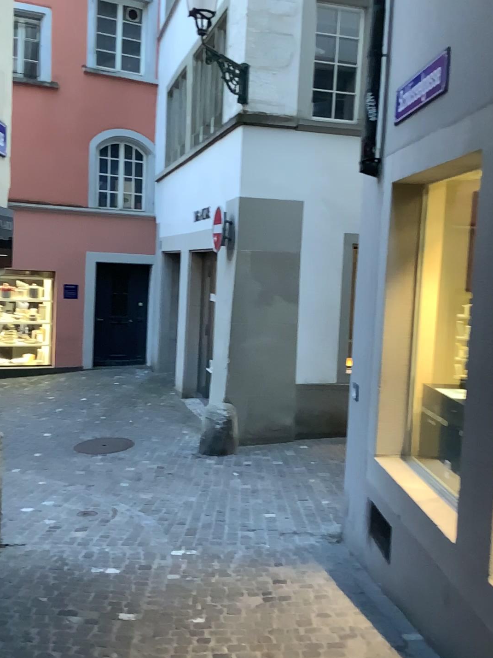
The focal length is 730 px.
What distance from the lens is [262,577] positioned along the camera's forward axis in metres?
4.54

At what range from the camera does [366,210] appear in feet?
15.8

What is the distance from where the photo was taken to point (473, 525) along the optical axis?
3.00m

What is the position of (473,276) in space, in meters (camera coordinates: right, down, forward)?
(0.96, -0.22, 3.11)

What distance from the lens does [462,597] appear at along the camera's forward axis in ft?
9.98

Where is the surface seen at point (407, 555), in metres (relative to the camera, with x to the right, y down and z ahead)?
(0.83, 1.17, 3.82)

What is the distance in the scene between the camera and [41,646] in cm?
336

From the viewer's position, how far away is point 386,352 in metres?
4.74

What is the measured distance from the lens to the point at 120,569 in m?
4.61

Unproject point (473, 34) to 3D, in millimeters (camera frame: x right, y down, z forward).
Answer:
(991, -1286, 3181)

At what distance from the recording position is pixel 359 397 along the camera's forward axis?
4797mm

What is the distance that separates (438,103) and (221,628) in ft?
9.21

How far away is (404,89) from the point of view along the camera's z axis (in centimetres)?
408
